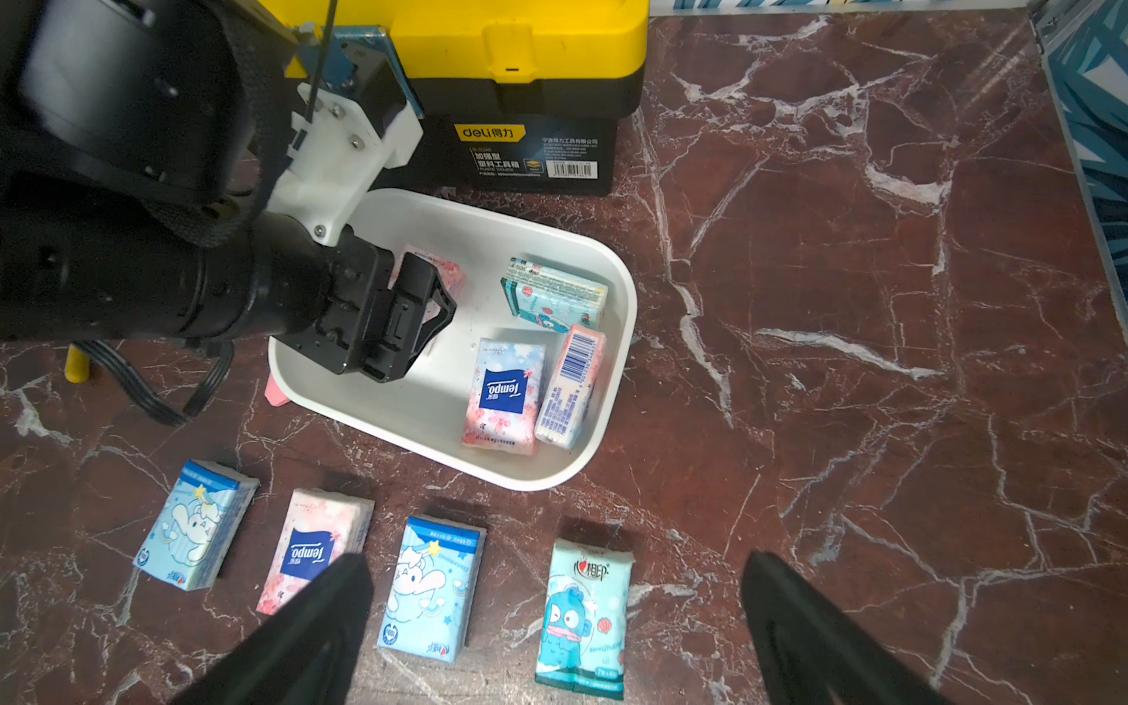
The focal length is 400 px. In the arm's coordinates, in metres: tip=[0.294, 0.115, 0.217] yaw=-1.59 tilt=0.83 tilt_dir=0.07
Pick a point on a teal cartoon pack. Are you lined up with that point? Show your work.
Teal cartoon pack: at (185, 544)
Where the gripper would land if lowered vertically: (581, 529)
Offset right in the picture ≈ -0.283 m
Offset up in the picture ≈ -0.013 m
Picture right, in the arm's axes = (cos(yaw), sin(yaw)) = (cos(-1.59), sin(-1.59)) = (-0.019, -1.000)
Picture up, in the arm's axes = (-sin(yaw), cos(yaw)) = (1.000, -0.019)
Move = offset right × picture right + offset up × picture up = -0.283 × (-0.019, -1.000) + (-0.013) × (1.000, -0.019) = (-0.008, 0.283) m
Target = tip + move = (0.294, 0.115) + (-0.008, 0.283) = (0.286, 0.398) m
Length of the move = √((-0.008)² + 0.283²) = 0.283 m
Lined up (within 0.02 m)? 0.283 ≥ 0.02, so no
